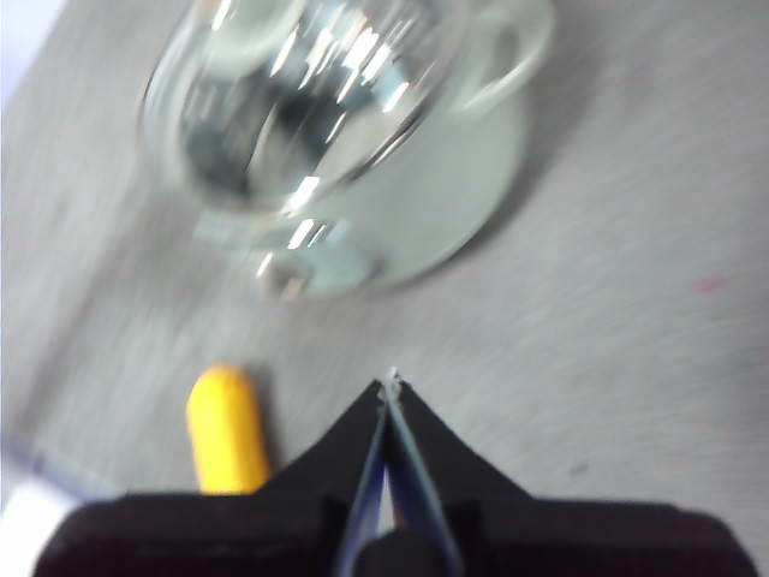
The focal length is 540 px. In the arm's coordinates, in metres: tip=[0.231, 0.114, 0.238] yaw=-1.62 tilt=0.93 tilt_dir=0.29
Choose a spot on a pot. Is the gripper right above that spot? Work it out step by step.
Pot: at (397, 204)
Spot straight below the gripper: (553, 511)
Error right in the picture ~ -0.053 m
Error up in the picture ~ 0.155 m
Picture right, in the arm's axes = (cos(yaw), sin(yaw)) = (cos(-1.62), sin(-1.62)) = (-0.049, -0.999)
Picture up, in the arm's axes = (-sin(yaw), cos(yaw)) = (0.999, -0.049)
Move = error right * picture right + error up * picture up = -0.053 * (-0.049, -0.999) + 0.155 * (0.999, -0.049) = (0.157, 0.045) m
Target = tip + move = (0.231, 0.114) + (0.157, 0.045) = (0.388, 0.159) m
Distance to move = sqrt(0.157**2 + 0.045**2) = 0.163 m
Lined up (within 0.02 m)? 0.163 >= 0.02, so no
